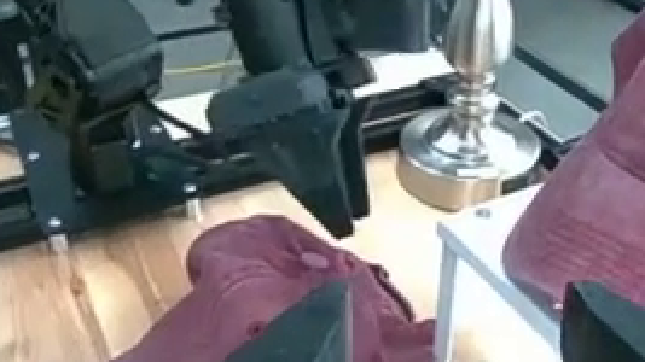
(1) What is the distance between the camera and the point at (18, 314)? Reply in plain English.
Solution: From the viewpoint of this photo, the point at (18, 314) is 22.6 inches away.
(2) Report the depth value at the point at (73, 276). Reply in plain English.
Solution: The estimated depth of the point at (73, 276) from the camera is 24.0 inches.
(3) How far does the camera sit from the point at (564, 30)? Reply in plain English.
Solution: The picture puts the point at (564, 30) at a depth of 121.3 inches.
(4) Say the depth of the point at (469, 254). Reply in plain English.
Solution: The depth of the point at (469, 254) is 16.0 inches.
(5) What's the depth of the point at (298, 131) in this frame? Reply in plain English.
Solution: The distance from the camera to the point at (298, 131) is 16.4 inches.
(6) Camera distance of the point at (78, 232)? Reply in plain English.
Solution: Along the camera's viewing axis, the point at (78, 232) is 25.4 inches out.
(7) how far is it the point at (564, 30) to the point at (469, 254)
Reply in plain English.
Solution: Straight-line distance, the point at (564, 30) to the point at (469, 254): 114.0 inches.
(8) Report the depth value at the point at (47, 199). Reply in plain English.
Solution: The camera is separated from the point at (47, 199) by 25.5 inches.
